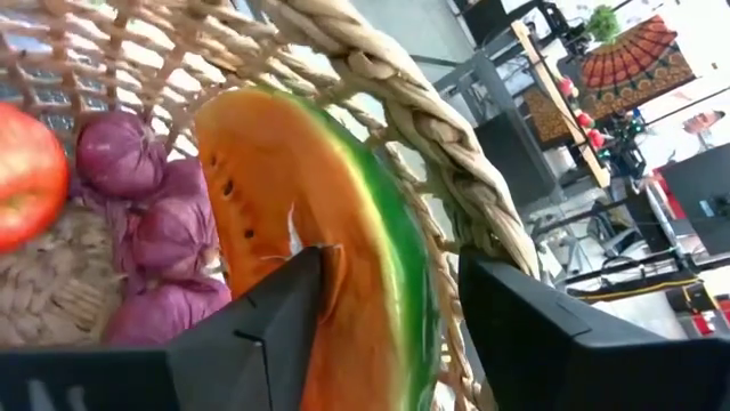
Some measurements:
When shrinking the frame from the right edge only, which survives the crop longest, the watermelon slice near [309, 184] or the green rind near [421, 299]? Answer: The watermelon slice
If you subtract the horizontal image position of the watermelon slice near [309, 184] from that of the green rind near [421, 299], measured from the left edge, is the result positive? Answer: Yes
